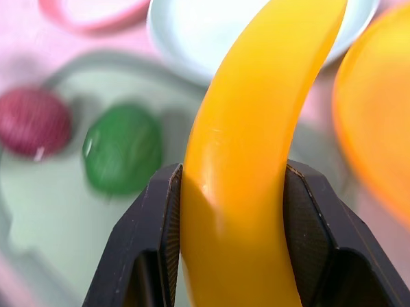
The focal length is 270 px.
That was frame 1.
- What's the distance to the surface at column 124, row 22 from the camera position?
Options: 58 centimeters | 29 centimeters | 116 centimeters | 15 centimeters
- 29 centimeters
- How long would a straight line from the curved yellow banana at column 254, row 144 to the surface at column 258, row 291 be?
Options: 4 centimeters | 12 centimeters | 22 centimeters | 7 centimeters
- 4 centimeters
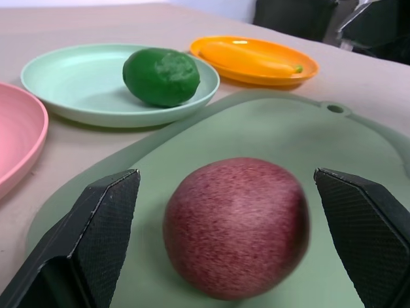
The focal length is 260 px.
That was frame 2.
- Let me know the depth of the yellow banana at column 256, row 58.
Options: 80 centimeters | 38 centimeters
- 38 centimeters
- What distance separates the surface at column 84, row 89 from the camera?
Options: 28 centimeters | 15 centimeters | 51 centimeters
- 28 centimeters
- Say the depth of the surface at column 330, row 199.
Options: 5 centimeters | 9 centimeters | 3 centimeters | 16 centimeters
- 9 centimeters
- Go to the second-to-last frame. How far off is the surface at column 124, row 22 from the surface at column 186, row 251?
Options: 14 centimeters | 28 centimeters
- 28 centimeters
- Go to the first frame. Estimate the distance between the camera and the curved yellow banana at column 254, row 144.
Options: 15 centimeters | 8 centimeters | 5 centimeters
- 8 centimeters
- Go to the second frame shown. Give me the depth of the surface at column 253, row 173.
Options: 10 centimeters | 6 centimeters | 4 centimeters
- 10 centimeters
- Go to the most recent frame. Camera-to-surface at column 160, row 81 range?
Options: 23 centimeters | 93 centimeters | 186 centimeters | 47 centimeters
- 23 centimeters
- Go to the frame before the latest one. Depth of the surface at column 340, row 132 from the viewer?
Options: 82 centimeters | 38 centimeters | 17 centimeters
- 17 centimeters
